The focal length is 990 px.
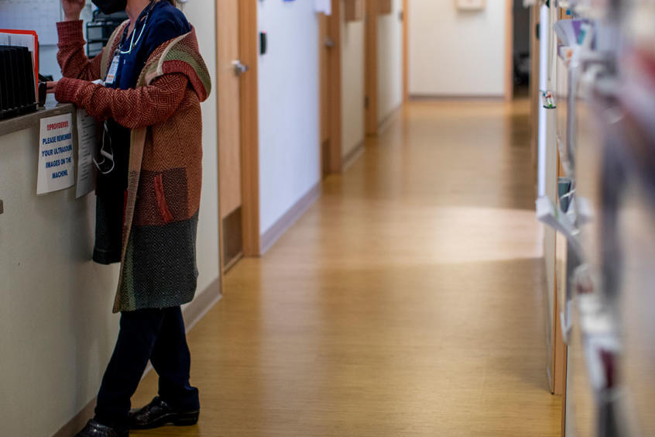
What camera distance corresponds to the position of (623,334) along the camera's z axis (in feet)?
2.83

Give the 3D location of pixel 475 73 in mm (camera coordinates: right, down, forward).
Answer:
(2130, -2086, 14108)

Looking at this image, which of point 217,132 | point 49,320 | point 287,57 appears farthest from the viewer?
point 287,57

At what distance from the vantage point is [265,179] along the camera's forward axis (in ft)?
19.2

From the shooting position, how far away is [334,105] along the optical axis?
8448 mm

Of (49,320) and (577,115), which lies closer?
(577,115)

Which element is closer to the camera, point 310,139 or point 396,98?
point 310,139

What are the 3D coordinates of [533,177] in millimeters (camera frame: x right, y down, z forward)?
(1670, -329, 7948)

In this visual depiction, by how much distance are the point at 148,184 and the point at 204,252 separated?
1.53 metres

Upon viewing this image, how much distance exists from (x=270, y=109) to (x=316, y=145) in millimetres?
1573

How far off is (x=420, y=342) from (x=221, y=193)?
1376mm

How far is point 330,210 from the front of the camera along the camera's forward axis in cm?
694

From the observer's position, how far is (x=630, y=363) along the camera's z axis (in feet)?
2.70

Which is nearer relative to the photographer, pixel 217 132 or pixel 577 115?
pixel 577 115

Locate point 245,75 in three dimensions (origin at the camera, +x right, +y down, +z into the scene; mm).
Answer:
(-448, -784, 5432)

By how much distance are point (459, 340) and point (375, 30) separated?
6.90 m

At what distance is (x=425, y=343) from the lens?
13.6 ft

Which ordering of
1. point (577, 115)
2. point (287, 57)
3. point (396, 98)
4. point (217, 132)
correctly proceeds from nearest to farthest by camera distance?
point (577, 115)
point (217, 132)
point (287, 57)
point (396, 98)

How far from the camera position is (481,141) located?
10186mm

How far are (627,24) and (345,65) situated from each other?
787cm

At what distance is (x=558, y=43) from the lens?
2.43m

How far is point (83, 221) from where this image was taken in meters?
3.23

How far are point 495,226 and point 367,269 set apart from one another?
134cm
